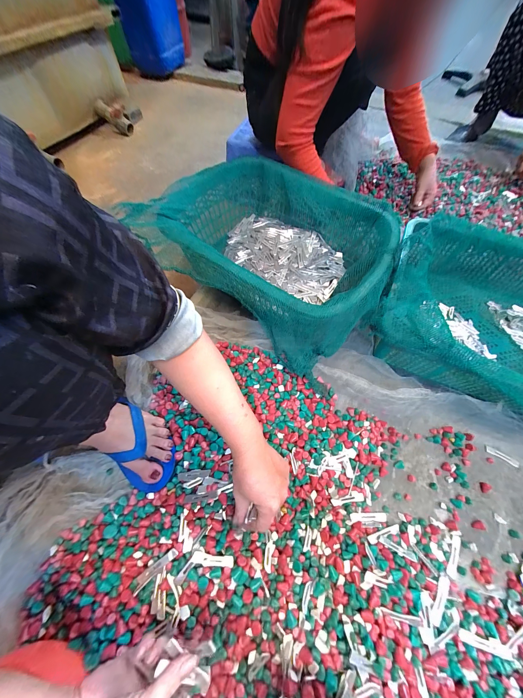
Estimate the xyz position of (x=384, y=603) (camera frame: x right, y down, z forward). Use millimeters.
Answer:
(169, 348, 334)

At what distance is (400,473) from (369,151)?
116.0 cm

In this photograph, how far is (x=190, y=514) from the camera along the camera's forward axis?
374 millimetres

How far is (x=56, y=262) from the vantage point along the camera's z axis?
13.5cm

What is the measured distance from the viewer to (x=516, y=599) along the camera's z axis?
362 millimetres

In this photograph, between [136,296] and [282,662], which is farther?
[282,662]

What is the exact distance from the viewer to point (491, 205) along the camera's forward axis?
0.792 metres

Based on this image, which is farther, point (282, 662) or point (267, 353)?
point (267, 353)

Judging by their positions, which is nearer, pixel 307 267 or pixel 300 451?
pixel 300 451

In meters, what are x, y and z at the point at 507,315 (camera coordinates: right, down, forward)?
(0.610, -0.084, 0.605)

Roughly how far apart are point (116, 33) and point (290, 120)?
1872 mm

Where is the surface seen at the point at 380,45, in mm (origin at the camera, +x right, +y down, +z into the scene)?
(215, -550, 443)

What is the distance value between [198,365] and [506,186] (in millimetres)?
1228

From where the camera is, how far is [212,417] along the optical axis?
319mm

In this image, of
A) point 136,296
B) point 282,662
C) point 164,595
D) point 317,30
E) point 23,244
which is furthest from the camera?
point 317,30

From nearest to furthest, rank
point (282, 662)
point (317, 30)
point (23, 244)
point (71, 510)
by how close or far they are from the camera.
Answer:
point (23, 244)
point (282, 662)
point (71, 510)
point (317, 30)

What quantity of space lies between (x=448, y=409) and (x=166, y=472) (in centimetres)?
54.7

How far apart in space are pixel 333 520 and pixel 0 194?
20.26 inches

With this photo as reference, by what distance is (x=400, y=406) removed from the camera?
46.9 cm

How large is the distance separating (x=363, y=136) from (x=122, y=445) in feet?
4.185

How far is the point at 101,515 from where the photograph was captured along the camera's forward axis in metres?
0.395

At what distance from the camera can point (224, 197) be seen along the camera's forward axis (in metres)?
0.639

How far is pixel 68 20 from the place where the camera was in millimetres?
1022
